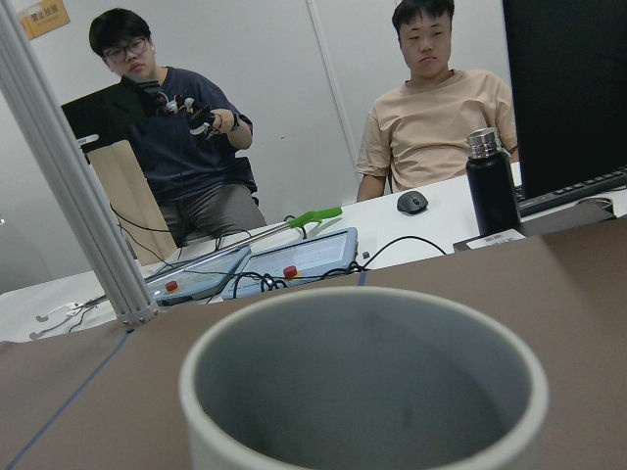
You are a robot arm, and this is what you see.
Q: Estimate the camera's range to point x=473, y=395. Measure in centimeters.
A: Looks like 14.3 cm.
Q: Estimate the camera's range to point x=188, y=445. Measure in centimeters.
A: Looks like 45.8 cm.
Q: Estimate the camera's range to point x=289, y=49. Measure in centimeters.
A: Looks like 239.5 cm.
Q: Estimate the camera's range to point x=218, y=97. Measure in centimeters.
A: Looks like 172.6 cm.
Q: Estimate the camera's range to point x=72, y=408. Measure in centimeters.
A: Looks like 59.6 cm.
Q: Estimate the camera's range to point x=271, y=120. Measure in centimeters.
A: Looks like 254.1 cm.
